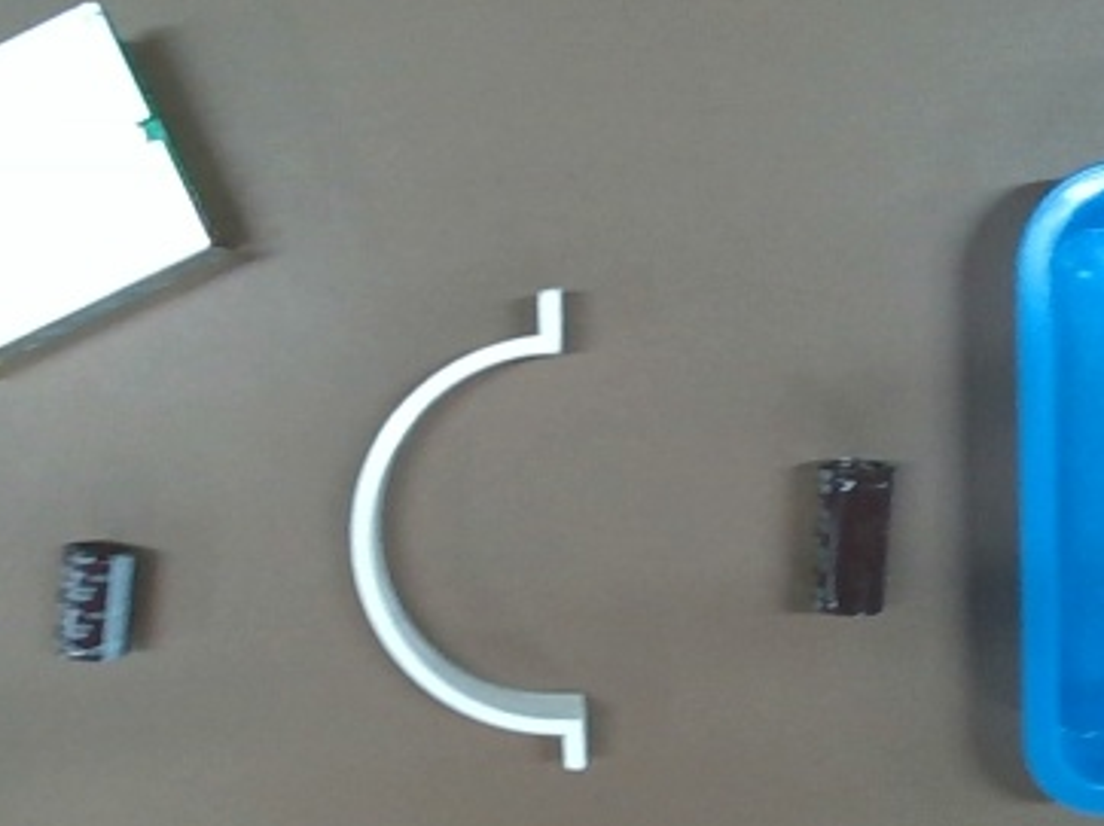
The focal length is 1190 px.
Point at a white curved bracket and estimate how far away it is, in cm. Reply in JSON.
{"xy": [556, 714], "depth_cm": 50.2}
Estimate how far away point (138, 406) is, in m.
0.503
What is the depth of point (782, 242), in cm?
48.1
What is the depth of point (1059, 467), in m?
0.492
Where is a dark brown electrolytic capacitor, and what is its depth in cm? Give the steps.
Position in the image: (852, 486)
Endpoints: (853, 614), (857, 459)
Span in the image = sqrt((857 - 853)^2 + (614 - 459)^2) = 155 px
Real span ≈ 6.3 cm
Distance = focal length * real span / span in the image = 1190 * 6.3 / 155 = 48.4 cm
